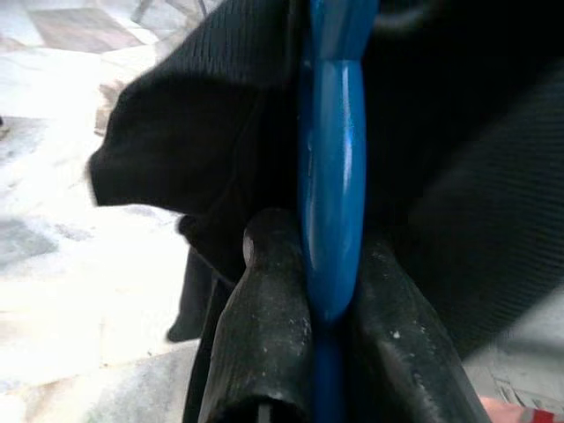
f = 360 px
The surface at (6, 179) and the surface at (252, 129): which one is nearer to the camera?
The surface at (252, 129)
Say the depth of the surface at (330, 353). No need to be exact.
6 centimeters
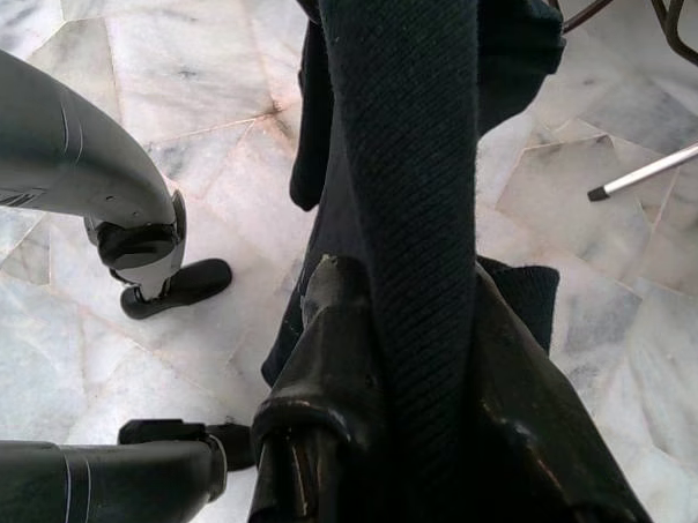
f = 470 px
The surface at (213, 336) and the surface at (58, 152): which one is nearer to the camera?
The surface at (58, 152)
Say the depth of the surface at (402, 202). No need to be exact.
6 centimeters
